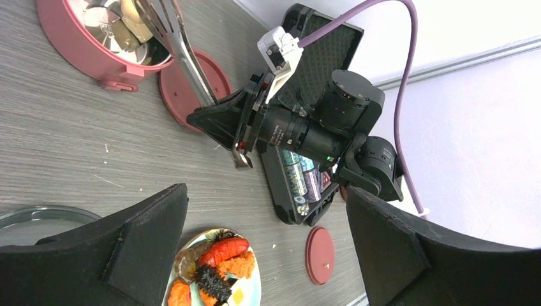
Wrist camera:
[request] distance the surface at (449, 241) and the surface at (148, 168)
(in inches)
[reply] 14.7 inches.
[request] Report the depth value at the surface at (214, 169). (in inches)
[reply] 18.6 inches.
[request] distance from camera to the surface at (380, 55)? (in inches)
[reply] 33.7 inches.
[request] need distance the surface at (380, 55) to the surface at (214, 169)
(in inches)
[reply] 26.5 inches.
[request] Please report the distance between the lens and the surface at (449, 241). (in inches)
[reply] 2.7 inches.
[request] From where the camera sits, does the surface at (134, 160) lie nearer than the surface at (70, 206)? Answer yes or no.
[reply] No.
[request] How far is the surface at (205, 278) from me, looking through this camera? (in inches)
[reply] 14.4 inches.
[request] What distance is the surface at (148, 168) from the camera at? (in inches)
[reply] 14.8 inches.
